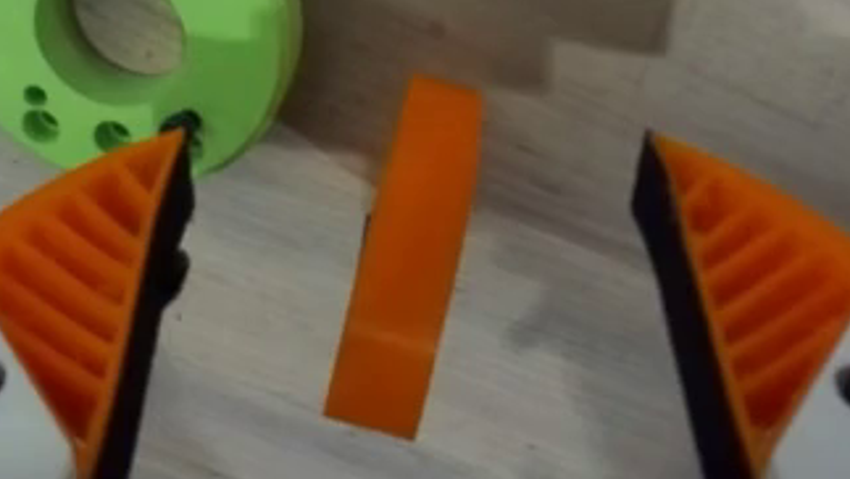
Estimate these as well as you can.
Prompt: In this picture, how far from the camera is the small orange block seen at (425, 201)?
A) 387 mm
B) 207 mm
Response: B

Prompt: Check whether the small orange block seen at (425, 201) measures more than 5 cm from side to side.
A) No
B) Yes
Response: A

